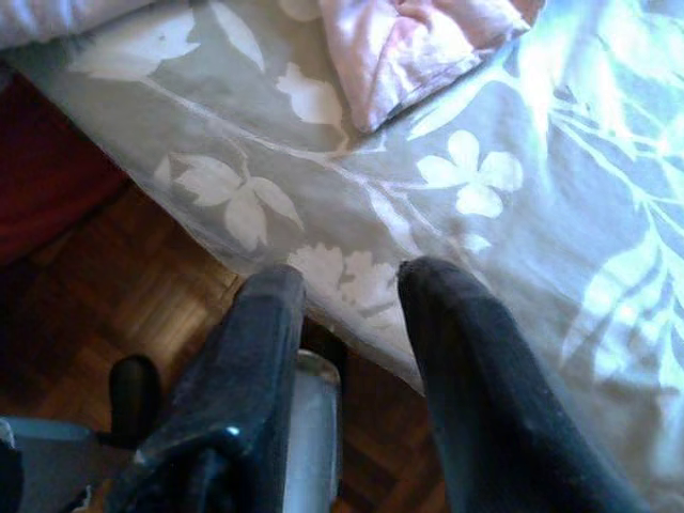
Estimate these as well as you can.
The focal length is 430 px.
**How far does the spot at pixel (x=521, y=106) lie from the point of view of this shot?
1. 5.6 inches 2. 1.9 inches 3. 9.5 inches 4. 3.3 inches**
3

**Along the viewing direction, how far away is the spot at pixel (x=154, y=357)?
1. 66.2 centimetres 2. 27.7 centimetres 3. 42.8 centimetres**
1

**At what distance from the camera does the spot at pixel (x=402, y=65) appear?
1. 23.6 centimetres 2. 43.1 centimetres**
1

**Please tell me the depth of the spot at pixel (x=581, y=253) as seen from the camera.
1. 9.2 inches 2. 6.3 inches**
1

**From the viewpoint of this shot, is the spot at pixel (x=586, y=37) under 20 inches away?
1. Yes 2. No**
1

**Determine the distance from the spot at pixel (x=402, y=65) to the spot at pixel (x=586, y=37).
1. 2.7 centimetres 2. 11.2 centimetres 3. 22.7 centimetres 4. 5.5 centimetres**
2

